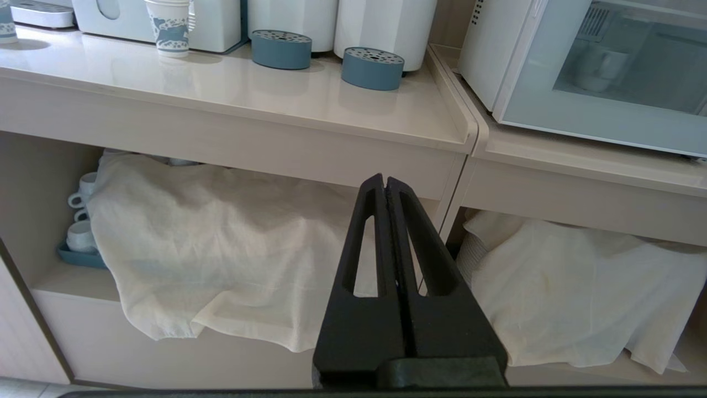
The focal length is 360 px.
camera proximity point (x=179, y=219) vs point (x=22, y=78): point (x=22, y=78)
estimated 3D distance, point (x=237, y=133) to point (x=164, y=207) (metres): 0.378
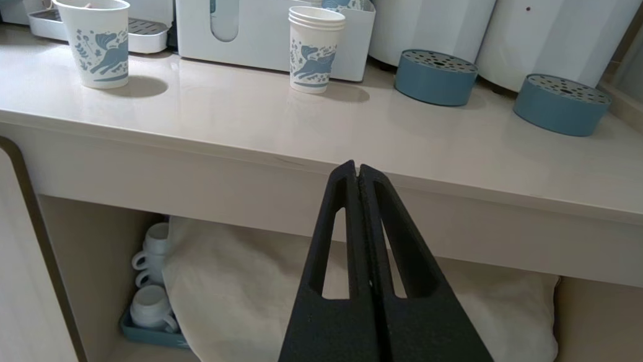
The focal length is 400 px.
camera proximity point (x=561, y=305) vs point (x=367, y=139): point (x=367, y=139)
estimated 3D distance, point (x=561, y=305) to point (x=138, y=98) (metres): 0.778
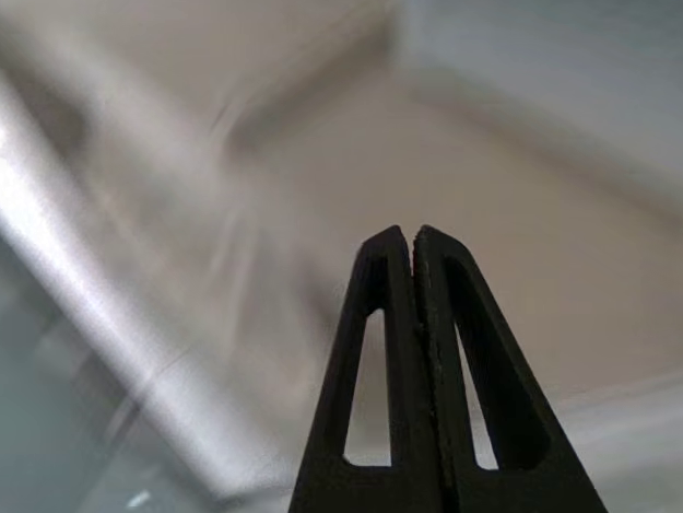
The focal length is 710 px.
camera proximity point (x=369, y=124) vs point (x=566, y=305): point (x=566, y=305)
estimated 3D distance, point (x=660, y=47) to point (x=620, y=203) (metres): 0.091
